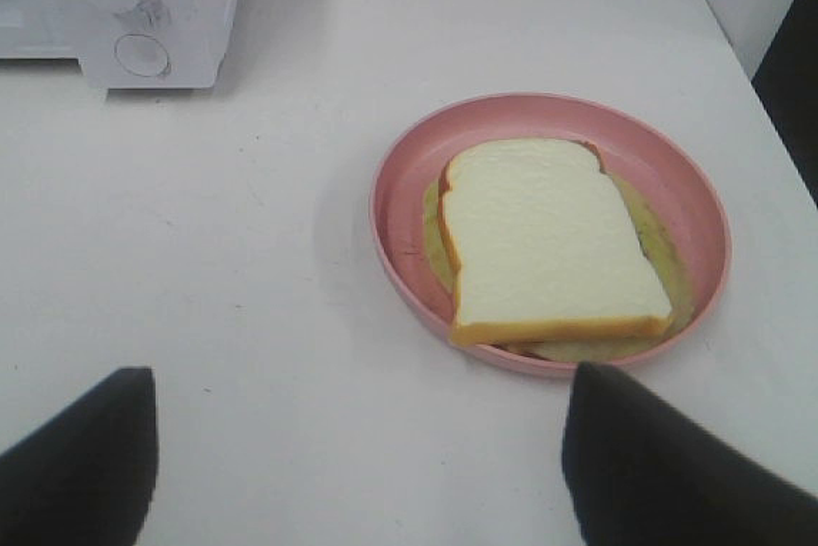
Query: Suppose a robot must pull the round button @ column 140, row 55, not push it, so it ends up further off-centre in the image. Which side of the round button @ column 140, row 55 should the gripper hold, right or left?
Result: Left
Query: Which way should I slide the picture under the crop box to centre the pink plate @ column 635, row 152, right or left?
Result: Left
